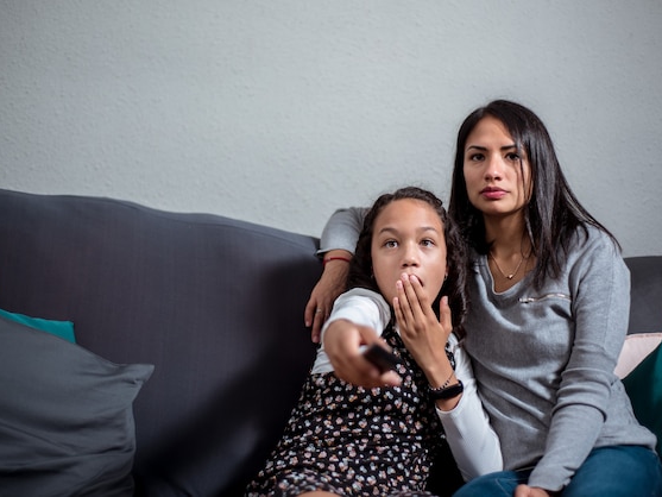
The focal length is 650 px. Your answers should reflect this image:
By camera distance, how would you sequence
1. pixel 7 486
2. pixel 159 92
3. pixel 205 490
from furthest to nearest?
pixel 159 92, pixel 205 490, pixel 7 486

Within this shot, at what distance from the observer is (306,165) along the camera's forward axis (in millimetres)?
1811

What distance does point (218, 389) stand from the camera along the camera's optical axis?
132 centimetres

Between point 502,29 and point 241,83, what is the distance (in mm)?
767

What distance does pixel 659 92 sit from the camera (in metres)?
1.96

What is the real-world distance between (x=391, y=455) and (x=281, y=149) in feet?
3.07

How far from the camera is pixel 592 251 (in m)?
1.24

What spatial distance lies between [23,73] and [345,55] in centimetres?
84

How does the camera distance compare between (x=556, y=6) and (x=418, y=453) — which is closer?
(x=418, y=453)

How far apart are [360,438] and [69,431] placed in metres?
0.49

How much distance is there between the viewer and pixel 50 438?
1.07 m

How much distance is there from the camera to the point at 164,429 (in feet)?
4.23

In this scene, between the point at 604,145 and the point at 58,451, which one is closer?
the point at 58,451

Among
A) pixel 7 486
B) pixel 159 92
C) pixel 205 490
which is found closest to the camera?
pixel 7 486

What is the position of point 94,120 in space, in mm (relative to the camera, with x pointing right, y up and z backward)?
(-616, 333, -1713)

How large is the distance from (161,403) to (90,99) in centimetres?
85

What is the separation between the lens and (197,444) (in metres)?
1.29

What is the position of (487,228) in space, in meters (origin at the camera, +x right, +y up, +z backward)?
(0.34, 0.04, -1.40)

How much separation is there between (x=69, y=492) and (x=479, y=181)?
36.2 inches

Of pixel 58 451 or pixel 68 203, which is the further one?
pixel 68 203

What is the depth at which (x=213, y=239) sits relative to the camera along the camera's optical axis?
1430 millimetres

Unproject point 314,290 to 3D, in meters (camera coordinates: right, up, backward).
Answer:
(-0.03, -0.09, -1.36)

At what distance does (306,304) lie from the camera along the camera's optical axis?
1398mm
